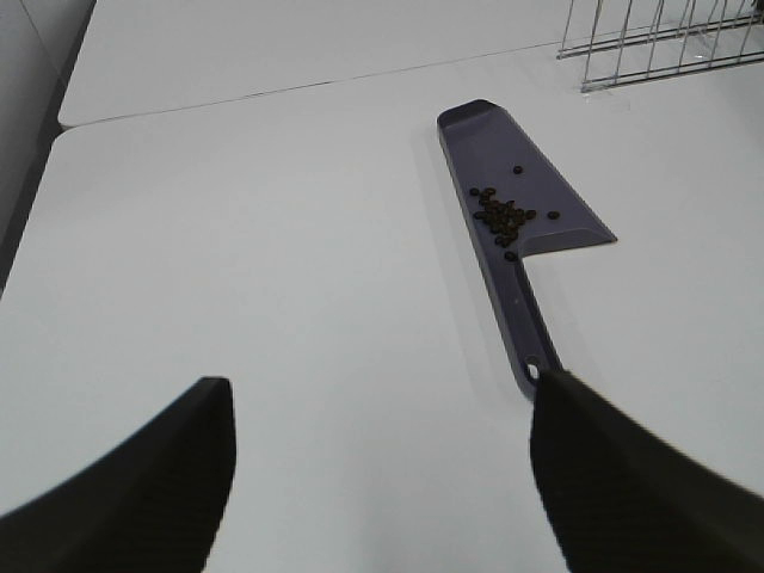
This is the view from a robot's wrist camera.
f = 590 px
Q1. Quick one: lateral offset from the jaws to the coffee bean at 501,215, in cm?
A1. 11.0 right

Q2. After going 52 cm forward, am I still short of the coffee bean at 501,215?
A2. no

